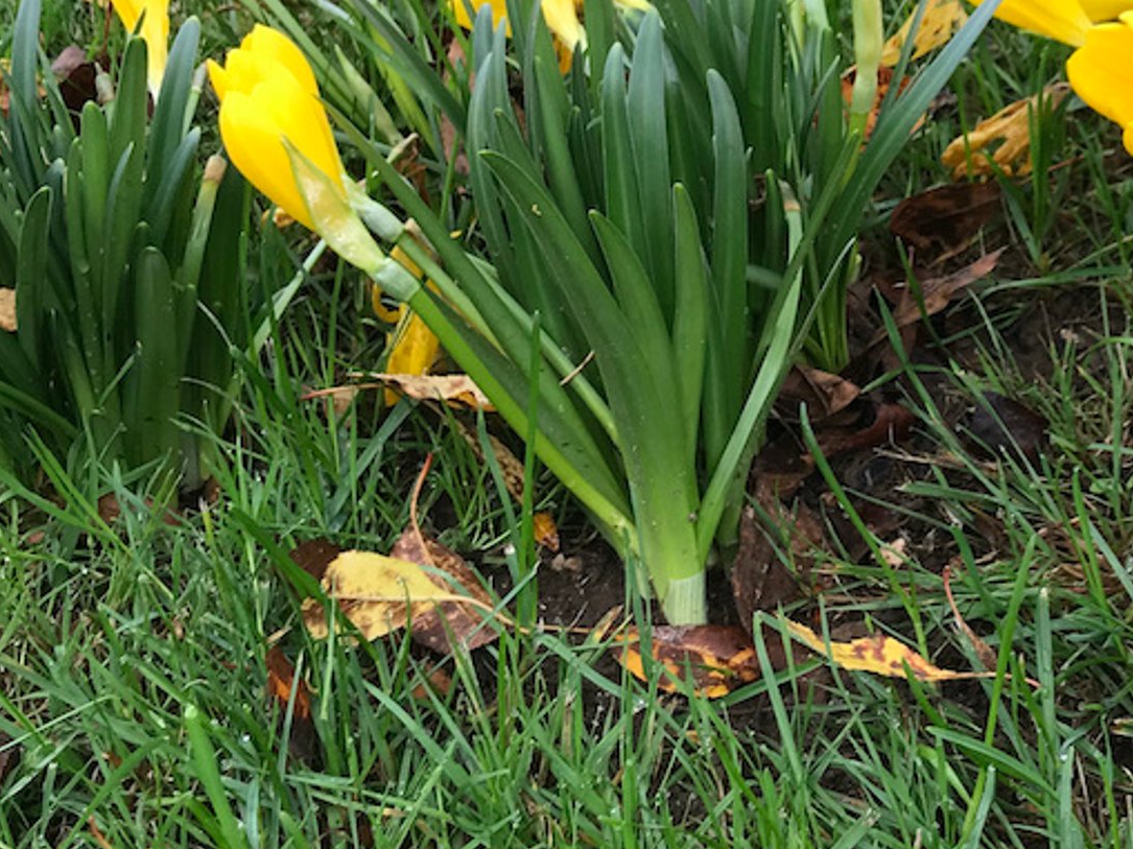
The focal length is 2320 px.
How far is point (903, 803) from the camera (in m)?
0.46
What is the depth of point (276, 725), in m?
0.48
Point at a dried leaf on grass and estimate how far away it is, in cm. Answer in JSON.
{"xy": [385, 595], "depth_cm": 49.9}
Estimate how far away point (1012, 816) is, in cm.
47.1
